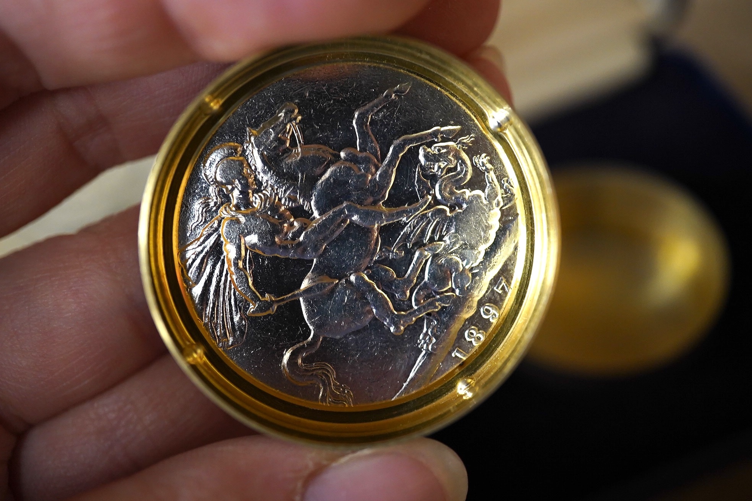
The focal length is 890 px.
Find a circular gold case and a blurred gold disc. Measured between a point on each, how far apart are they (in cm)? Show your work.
Circular gold case: pixel (380, 413), depth ≈ 10.9 cm
Blurred gold disc: pixel (630, 273), depth ≈ 16.8 cm
Offset across the image ≈ 5.0 cm
Depth offset = 16.8 − 10.9 = 5.9 cm
Distance = √(offset across the image² + depth offset²) = √(5.0² + 5.9²) = 7.7 cm
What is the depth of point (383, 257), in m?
0.109
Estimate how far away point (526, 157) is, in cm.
10.8
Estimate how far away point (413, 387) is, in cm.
10.9
